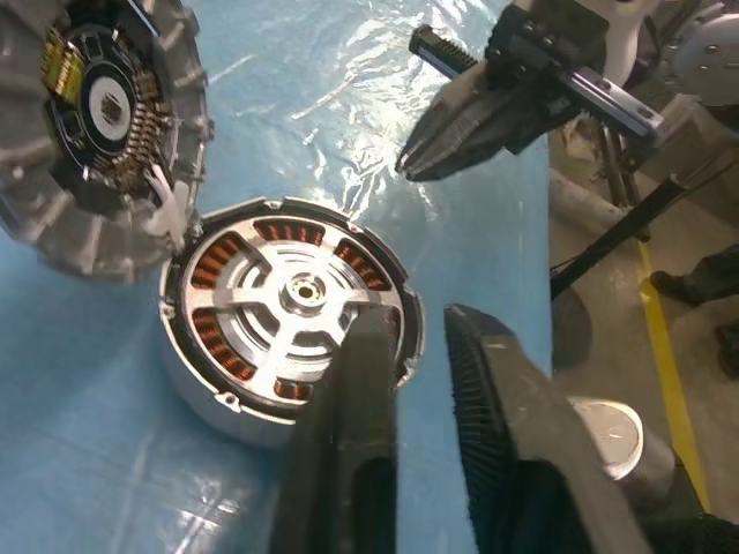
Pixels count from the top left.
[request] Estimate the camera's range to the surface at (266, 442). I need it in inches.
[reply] Looks like 5.8 inches.
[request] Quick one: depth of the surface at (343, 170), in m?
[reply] 0.279 meters.
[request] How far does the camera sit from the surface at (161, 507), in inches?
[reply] Maybe 5.7 inches.
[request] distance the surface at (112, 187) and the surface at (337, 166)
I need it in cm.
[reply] They're about 17.3 centimeters apart.
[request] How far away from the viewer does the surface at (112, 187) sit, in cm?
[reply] Its depth is about 11.9 centimeters.
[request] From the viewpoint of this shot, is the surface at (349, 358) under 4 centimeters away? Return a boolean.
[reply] False
